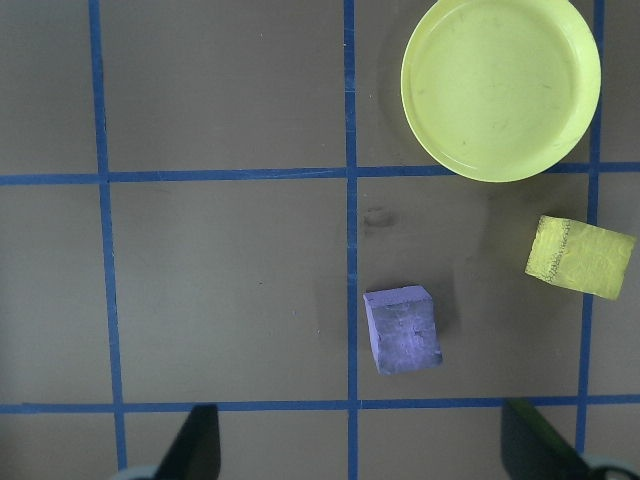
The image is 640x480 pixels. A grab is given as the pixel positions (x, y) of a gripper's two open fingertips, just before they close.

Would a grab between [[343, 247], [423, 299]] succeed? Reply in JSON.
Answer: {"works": false, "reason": "finger_hits_object"}

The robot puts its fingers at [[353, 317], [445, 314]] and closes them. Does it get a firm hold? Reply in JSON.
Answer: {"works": true}

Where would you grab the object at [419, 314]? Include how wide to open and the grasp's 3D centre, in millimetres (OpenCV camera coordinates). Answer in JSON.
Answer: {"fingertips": [[361, 333], [441, 320]], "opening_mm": 76, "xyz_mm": [73, 82, 436]}

